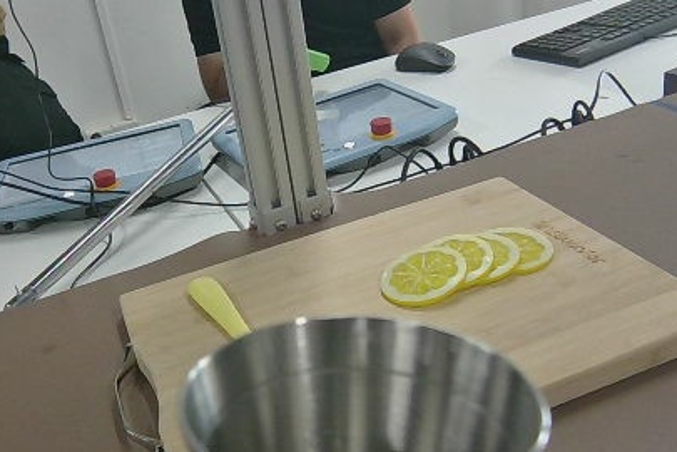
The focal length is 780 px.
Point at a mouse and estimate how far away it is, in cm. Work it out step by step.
Location: (427, 56)
Edges: (397, 56), (453, 56)
Size in pixels = 453 − 397 = 56 px
Real size ≈ 9.5 cm
Depth = focal length × real size / size in pixels = 780 × 9.5 / 56 = 132.3 cm
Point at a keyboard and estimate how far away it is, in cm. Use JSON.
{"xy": [624, 25], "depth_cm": 131.2}
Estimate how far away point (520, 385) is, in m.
0.20
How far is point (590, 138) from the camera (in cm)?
73.0
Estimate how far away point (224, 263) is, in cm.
59.1
